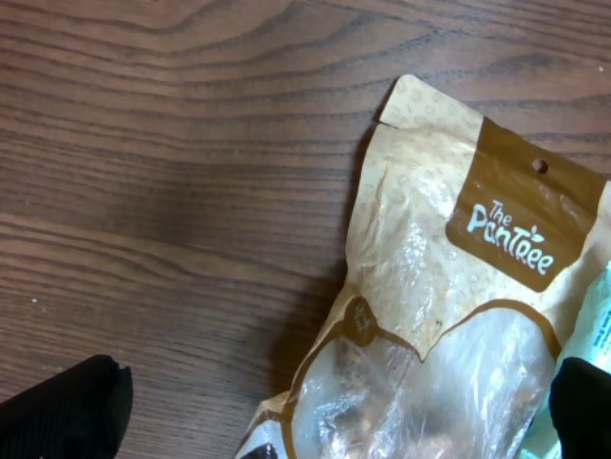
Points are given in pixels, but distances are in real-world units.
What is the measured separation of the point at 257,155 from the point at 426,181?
8.1cm

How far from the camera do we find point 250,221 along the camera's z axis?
21.0cm

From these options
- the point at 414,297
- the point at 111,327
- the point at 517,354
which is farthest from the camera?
the point at 111,327

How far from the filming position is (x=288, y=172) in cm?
20.4

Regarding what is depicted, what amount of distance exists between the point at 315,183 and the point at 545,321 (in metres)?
0.13

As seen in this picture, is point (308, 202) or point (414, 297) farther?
point (308, 202)

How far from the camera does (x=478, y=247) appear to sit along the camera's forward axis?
0.584 ft

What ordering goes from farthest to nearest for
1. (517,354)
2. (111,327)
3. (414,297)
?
(111,327) → (517,354) → (414,297)

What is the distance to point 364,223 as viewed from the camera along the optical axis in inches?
7.19

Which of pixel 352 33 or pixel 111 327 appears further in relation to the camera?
pixel 111 327

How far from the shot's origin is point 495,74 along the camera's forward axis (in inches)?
7.54

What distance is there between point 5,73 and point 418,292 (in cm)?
21.4

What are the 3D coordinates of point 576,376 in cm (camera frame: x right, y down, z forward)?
(5.5, 3.0, 8.2)

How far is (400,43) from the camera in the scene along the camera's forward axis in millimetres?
191

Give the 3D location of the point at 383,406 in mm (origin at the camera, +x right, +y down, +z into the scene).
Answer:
(34, 76, 179)

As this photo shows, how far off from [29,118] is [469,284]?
0.22 metres

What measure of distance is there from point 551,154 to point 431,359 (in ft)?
0.37

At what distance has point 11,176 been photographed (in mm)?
212

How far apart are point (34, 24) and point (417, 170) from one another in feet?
0.61

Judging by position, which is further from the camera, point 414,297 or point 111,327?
point 111,327

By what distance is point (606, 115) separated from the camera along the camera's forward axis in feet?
0.63

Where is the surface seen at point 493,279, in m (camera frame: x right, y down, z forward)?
(0.083, 0.022, 0.183)

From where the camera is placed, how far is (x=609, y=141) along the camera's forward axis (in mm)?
194
